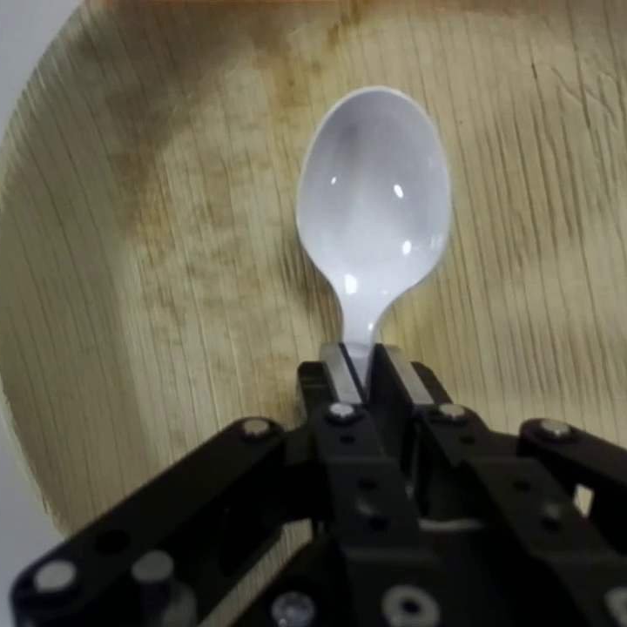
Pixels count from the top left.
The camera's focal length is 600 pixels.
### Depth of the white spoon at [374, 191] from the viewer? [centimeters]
16.7 cm

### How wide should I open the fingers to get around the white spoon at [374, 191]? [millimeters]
41 mm

